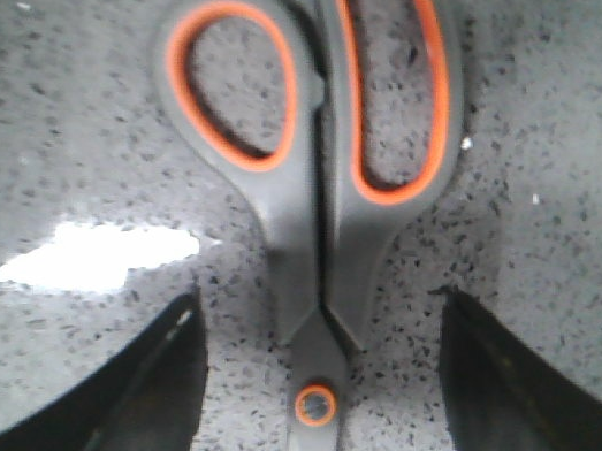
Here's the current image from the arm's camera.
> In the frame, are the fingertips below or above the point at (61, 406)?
The fingertips appear above the point at (61, 406) in the frame.
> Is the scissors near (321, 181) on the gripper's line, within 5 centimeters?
yes
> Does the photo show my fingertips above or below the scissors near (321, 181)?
In the photo, the fingertips are below the scissors near (321, 181).
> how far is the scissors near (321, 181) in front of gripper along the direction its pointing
Around 4 centimeters forward.
